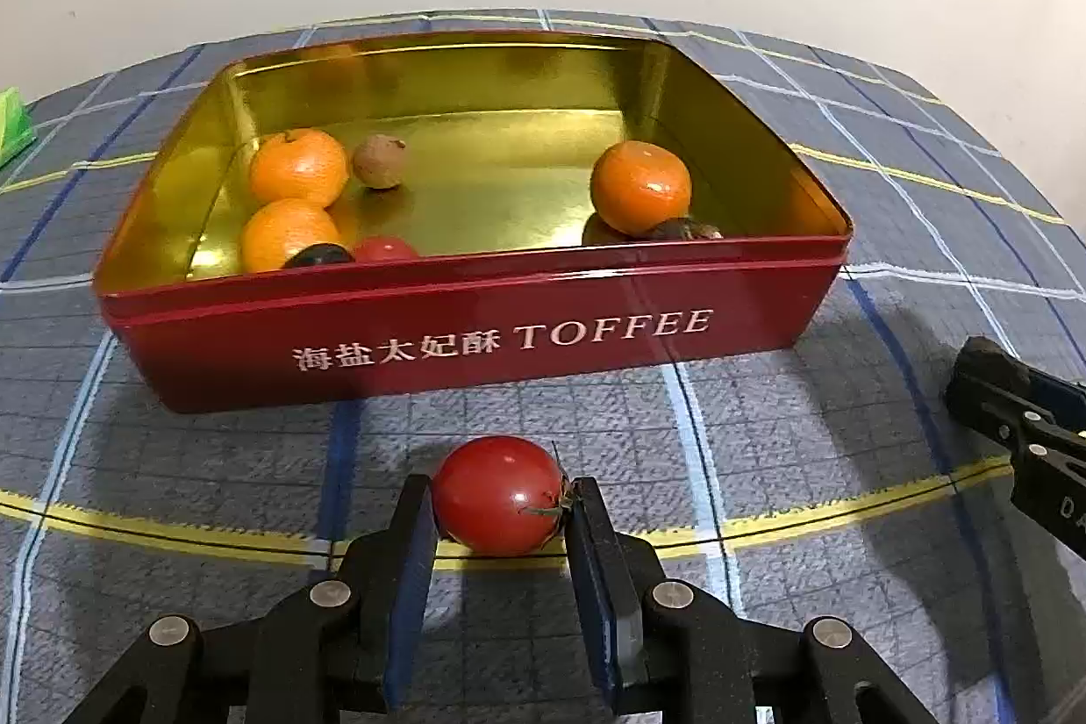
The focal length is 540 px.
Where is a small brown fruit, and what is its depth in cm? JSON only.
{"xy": [380, 161], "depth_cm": 21.3}
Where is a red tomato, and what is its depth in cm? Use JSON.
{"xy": [498, 495], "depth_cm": 10.8}
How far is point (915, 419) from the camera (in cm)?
16.0
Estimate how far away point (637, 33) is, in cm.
40.7
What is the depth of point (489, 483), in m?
0.109
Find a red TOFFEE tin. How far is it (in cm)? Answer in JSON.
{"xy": [496, 337], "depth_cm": 14.8}
